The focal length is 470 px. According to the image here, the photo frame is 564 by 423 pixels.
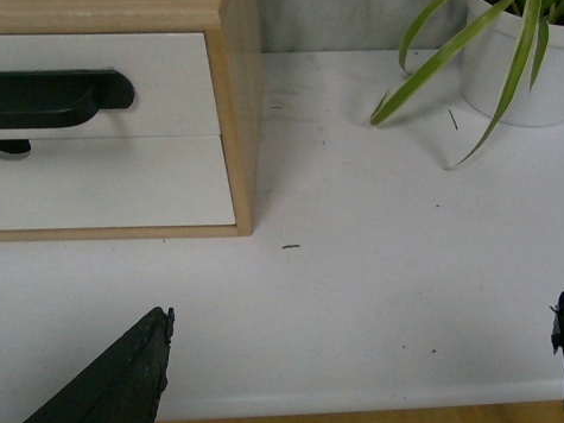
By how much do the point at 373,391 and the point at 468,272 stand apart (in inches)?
5.52

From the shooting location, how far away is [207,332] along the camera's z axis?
37.6cm

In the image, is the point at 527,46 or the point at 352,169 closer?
the point at 527,46

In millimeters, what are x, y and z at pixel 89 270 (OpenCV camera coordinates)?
(-167, 51, 419)

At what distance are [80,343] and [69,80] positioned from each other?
0.200 meters

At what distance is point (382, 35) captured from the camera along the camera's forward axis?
0.631m

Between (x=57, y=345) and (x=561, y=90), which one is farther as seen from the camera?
(x=561, y=90)

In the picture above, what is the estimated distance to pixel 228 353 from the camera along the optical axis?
1.189 ft

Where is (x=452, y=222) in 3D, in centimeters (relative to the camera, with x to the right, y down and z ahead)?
(16.3, 1.1, 44.4)

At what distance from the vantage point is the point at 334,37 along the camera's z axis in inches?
24.99

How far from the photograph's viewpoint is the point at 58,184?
1.260ft

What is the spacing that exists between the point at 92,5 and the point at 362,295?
0.287 m

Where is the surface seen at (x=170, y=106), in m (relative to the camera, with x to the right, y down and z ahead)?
(-0.076, -0.072, 0.325)

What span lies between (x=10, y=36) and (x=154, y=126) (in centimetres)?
10.0

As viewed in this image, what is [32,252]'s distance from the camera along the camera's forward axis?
0.434 meters

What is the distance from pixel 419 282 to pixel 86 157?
0.286 metres

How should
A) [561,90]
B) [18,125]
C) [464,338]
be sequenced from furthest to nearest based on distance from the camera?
[561,90] > [464,338] > [18,125]

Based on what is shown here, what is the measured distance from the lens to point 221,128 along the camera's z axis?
340 millimetres

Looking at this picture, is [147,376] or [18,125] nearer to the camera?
[147,376]

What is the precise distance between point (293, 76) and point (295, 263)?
0.987 feet

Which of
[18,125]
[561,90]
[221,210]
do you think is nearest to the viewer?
[18,125]

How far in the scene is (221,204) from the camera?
40.6 centimetres

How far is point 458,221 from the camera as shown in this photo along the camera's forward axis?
44.5cm
